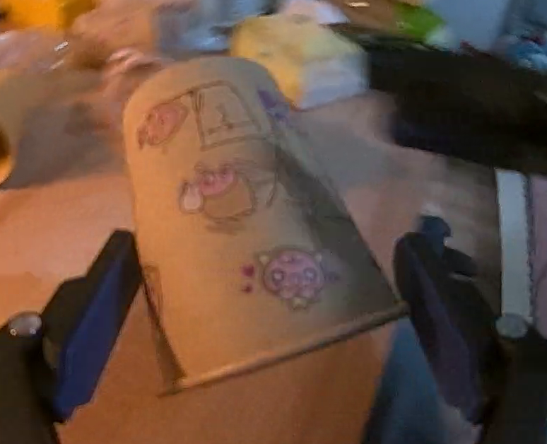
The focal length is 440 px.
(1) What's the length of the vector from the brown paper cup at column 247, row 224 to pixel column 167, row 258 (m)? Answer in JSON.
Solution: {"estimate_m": 0.021}
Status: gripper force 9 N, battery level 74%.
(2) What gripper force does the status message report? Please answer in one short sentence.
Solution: The reported gripper force is 9 N.
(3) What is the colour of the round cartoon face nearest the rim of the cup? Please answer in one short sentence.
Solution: The round cartoon face is pink.
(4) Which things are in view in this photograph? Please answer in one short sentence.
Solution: In view are a paper cup decorated with cartoon drawings, two gripper jaws, a tabletop, and assorted blurred items in the background.
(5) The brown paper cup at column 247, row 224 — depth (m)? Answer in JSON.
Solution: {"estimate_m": 0.094}
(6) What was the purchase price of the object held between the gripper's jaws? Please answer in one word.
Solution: Unknown
